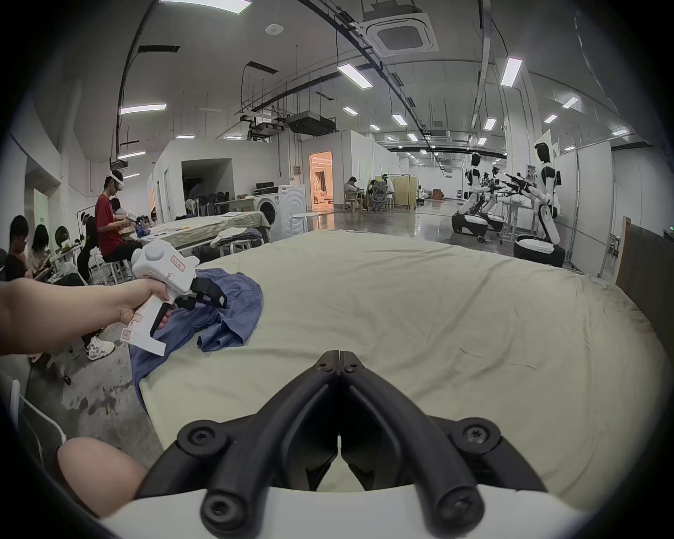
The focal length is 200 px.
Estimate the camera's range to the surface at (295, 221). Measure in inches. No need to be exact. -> 98 inches
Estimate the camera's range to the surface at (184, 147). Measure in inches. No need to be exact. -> 170 inches
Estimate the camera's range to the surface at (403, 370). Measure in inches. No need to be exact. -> 10 inches
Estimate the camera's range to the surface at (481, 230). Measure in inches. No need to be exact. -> 120 inches
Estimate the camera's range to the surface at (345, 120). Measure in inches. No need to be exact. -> 275 inches
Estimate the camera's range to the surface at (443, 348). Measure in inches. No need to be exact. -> 11 inches
